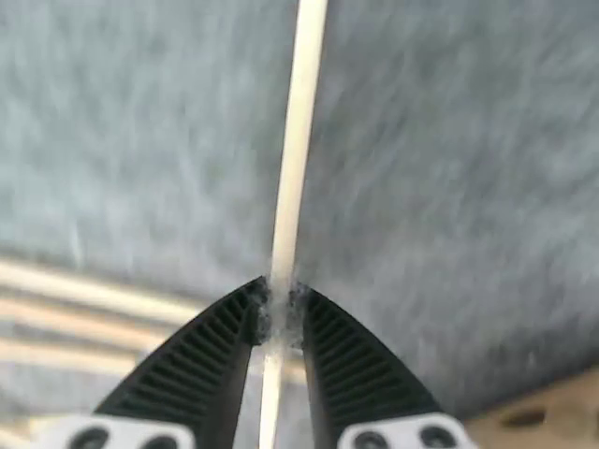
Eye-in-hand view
[request] The single chopstick @ [299, 140] — depth? Answer in m.
[reply] 0.108 metres
[request] Compared with the spot at pixel [261, 181], is the spot at pixel [11, 302] closer to the camera?
[reply] No
[request] How far from the camera would you say the spot at pixel [501, 309] is? Answer in m.
[reply] 0.130 metres
[request] Which lies at a shorter distance from the camera: the spot at pixel [231, 56] or the spot at pixel [194, 275]?
[reply] The spot at pixel [231, 56]
[request] Find the distance between the spot at pixel [446, 220] and the camera. Answer in m.
[reply] 0.117 metres
[request] What is the depth value of the spot at pixel [387, 189]? Answer in m.
[reply] 0.114 metres
